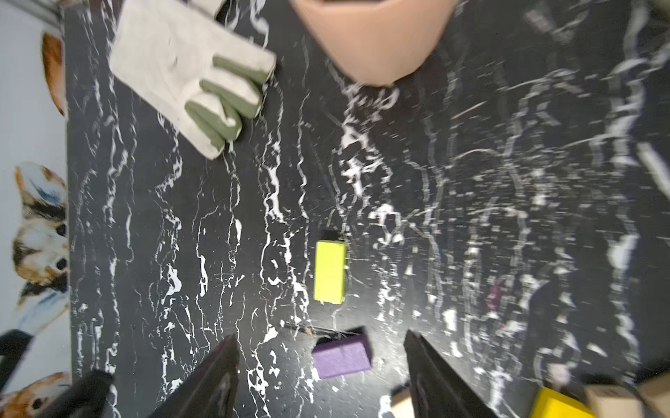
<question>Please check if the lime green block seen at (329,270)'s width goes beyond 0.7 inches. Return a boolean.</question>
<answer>true</answer>
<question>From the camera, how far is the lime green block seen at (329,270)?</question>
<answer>24.6 centimeters</answer>
